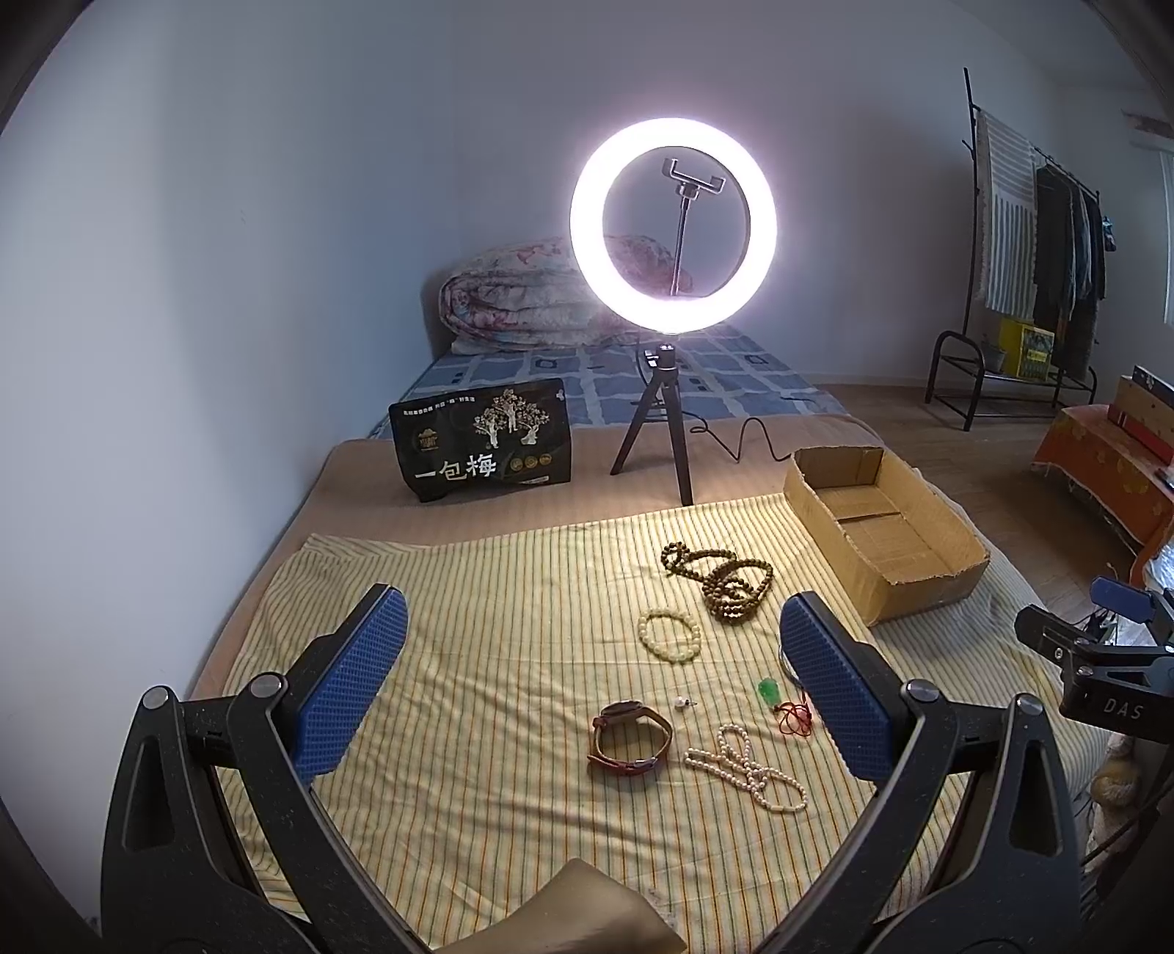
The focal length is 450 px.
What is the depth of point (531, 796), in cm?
25.5
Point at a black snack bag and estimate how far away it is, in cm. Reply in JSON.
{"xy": [507, 435], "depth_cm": 58.5}
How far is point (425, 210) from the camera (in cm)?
113.9
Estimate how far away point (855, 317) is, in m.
1.769
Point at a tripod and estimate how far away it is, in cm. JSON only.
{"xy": [666, 392], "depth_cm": 55.8}
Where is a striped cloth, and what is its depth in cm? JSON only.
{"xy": [462, 793], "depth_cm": 25.6}
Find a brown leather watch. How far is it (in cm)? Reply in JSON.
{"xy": [629, 710], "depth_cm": 30.1}
